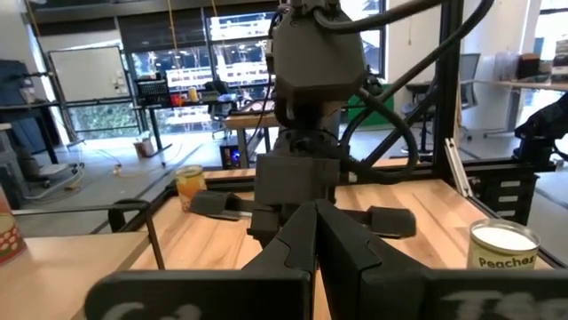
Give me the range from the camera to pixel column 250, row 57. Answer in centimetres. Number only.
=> 445.1
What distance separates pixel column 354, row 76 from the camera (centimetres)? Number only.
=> 18.4
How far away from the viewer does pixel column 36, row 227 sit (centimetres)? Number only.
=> 245.6
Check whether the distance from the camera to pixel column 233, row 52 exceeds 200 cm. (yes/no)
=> Yes.
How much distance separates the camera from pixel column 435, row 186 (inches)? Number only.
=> 28.0
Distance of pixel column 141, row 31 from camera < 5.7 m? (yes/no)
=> Yes.
